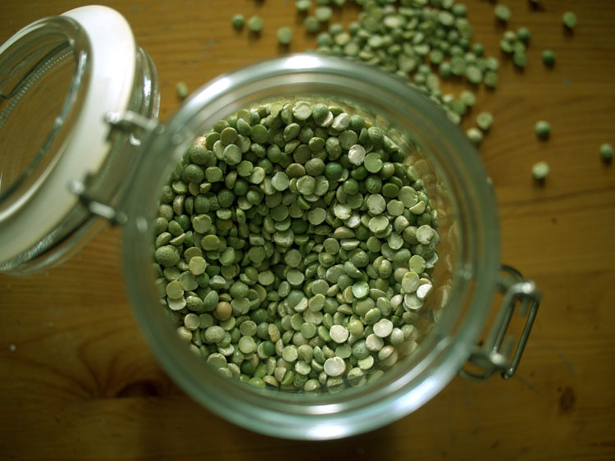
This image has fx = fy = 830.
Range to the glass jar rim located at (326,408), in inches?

Depth: 9.1 in.

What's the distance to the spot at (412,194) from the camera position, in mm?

About 255 mm.

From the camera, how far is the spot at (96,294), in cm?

That's 29.1 cm.

